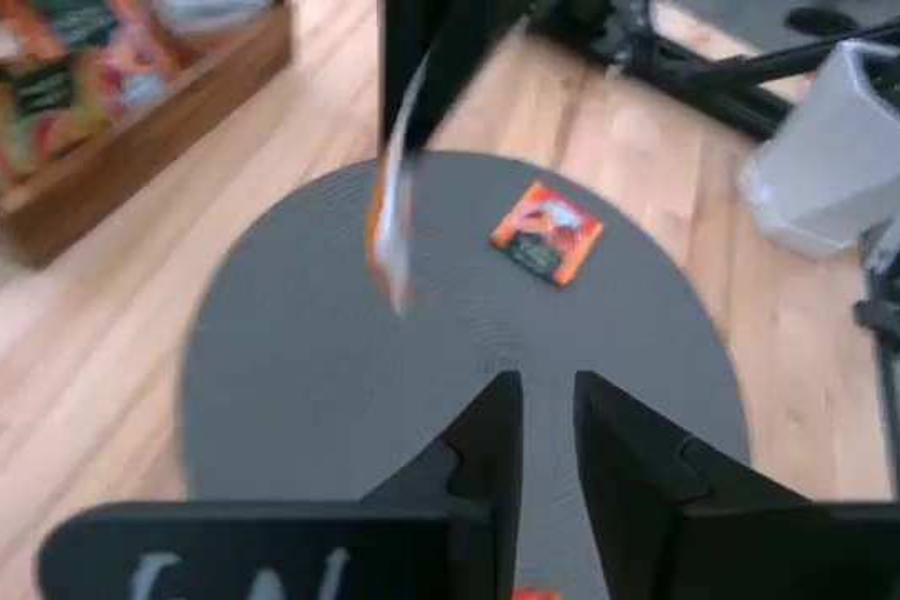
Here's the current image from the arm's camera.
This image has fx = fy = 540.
Taken left-right from the claw, the wooden tray located at (122,92) is located 242 mm left.
Only counting the approach direction, the wooden tray located at (122,92) is forward of the fingertip plane by 252 mm.
On the wrist cam picture, the wooden tray located at (122,92) is away from where the fingers aim, vertically, by 66 mm up.
